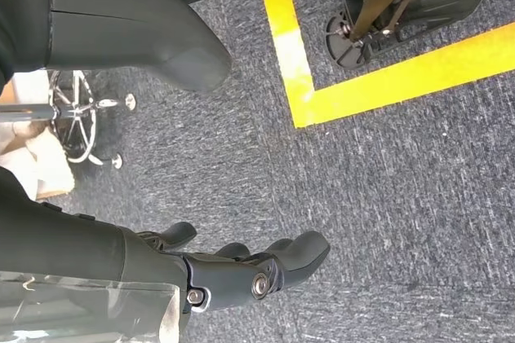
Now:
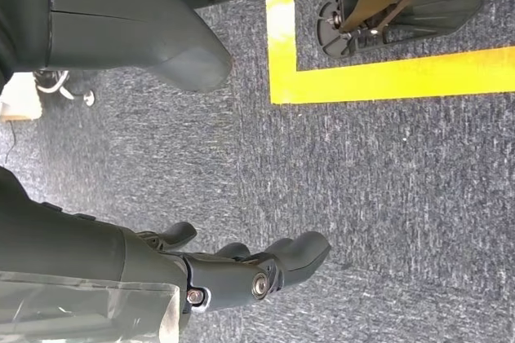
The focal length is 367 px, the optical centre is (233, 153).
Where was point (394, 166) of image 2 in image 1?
[440, 165]
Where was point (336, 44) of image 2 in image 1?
[350, 54]
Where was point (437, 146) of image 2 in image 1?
[483, 133]
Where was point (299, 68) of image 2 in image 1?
[316, 88]
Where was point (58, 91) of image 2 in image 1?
[87, 159]
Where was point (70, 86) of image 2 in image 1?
[98, 153]
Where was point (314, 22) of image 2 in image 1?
[323, 39]
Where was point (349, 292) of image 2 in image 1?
[423, 316]
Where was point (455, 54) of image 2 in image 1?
[477, 36]
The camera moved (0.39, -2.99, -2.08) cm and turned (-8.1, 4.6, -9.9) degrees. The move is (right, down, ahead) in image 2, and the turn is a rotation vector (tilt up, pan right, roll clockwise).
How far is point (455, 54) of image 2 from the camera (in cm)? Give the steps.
In image 1: (477, 36)
Lens distortion: small
With the camera's turn undone = (477, 36) rotated by (8.1, -4.6, 9.9) degrees = (467, 26)
Disparity in y = 26 - 54 = -28 px
Pixels from centre = 26 - 153 = -127 px
Depth = (focal length · move down - pixels from centre · move ahead) / disparity = (367 · (-2.99) - (-127) · (-2.08)) / (-28) = (-1097.33 - 264.16) / (-28) = -1361.49 / (-28) = 48.6 cm
